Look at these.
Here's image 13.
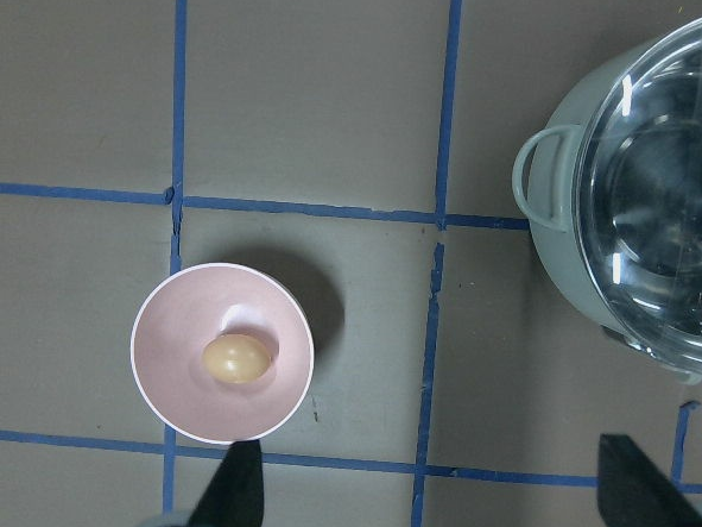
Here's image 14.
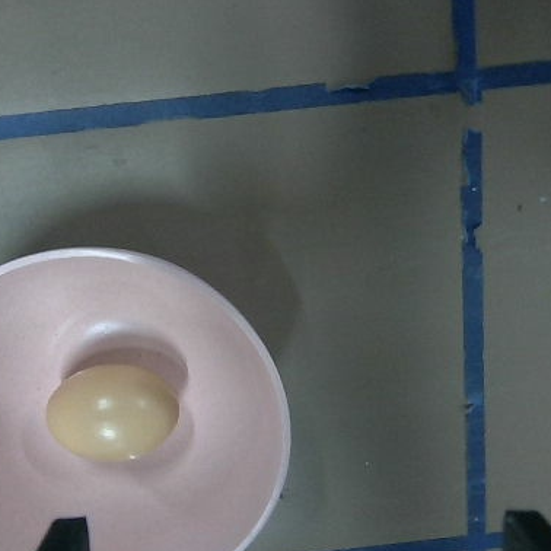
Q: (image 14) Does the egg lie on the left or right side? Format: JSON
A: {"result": "left"}
